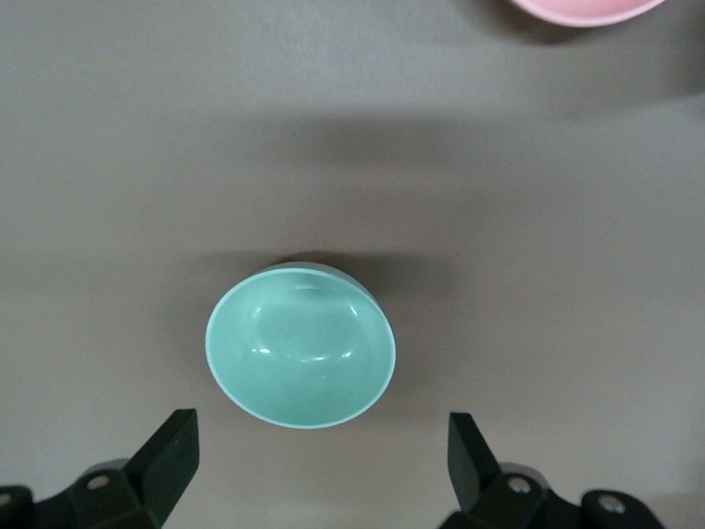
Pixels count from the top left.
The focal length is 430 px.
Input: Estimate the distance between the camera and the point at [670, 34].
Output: 10.5 inches or so.
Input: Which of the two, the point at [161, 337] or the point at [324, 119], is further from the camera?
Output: The point at [161, 337] lies farther out.
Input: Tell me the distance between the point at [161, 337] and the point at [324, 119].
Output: It comes to 9.0 inches.
